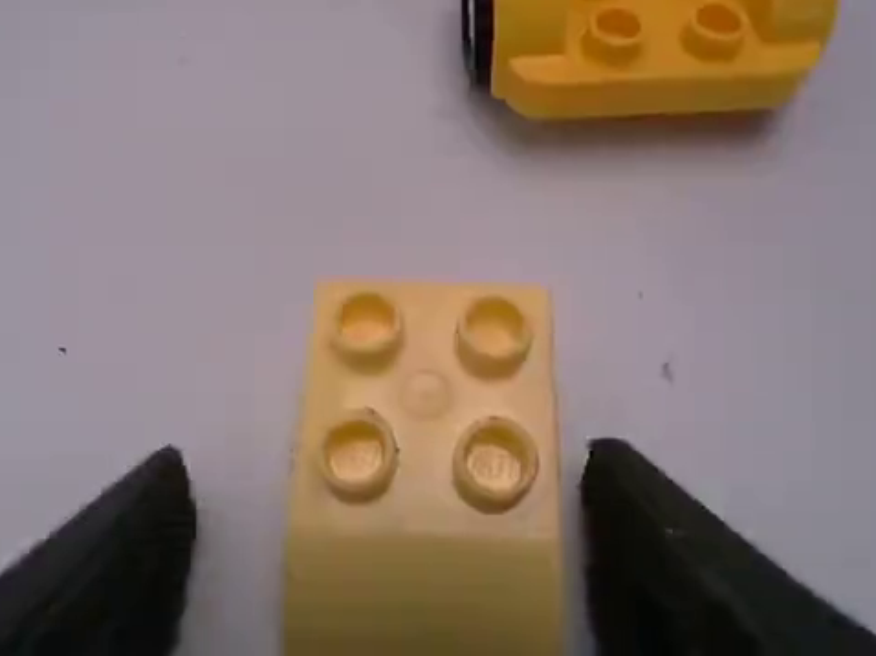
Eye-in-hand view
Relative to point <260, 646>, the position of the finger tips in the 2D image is higher.
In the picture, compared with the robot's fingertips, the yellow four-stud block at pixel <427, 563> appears lower.
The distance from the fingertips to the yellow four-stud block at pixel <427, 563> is 17 mm.
